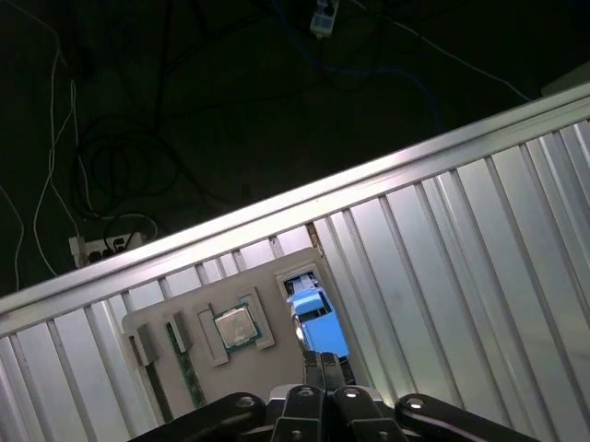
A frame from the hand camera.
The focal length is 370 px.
### Is the breadth of the processor chip at pixel 236,326 smaller than 70 millimeters?
yes

### Can you tell how far the processor chip at pixel 236,326 is from the camera (millimeters)?
349 millimeters

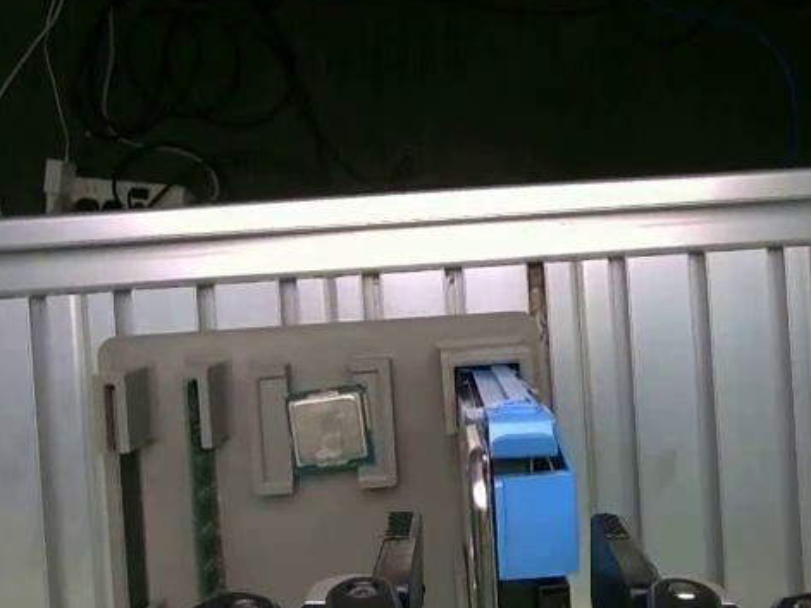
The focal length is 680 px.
### Can you tell how far the processor chip at pixel 326,417 is from the camera (millimeters)?
309 millimeters

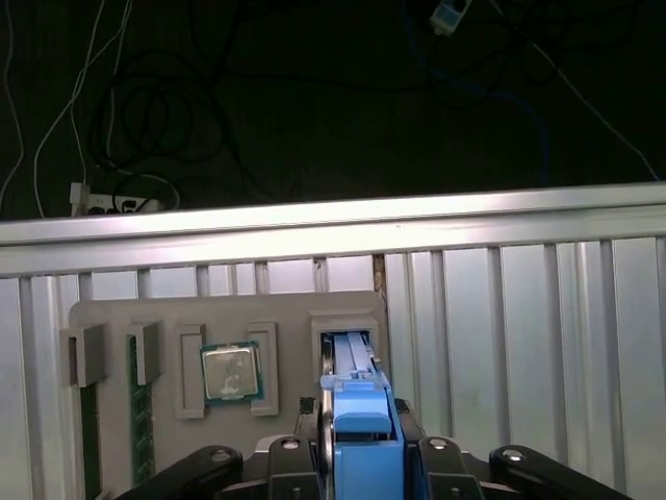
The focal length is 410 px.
### Can you tell how far the processor chip at pixel 232,374 is from the camera (millimeters)?
261 millimeters

